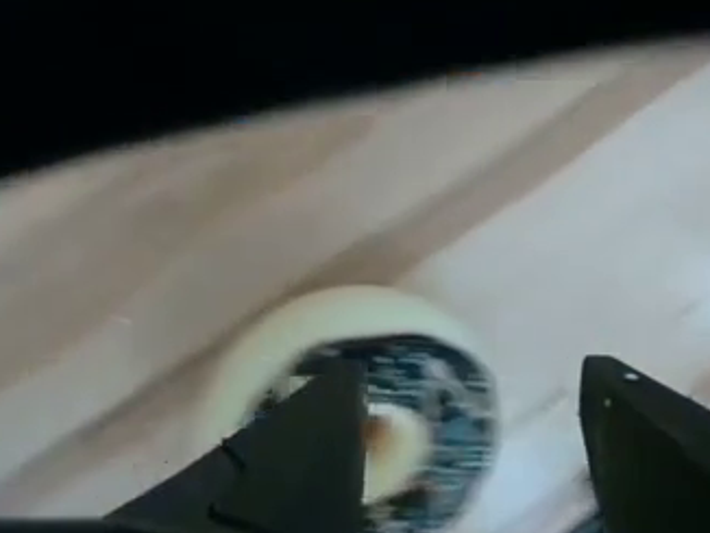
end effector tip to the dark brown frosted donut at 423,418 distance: 8.1 centimeters
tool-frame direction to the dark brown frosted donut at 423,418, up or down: down
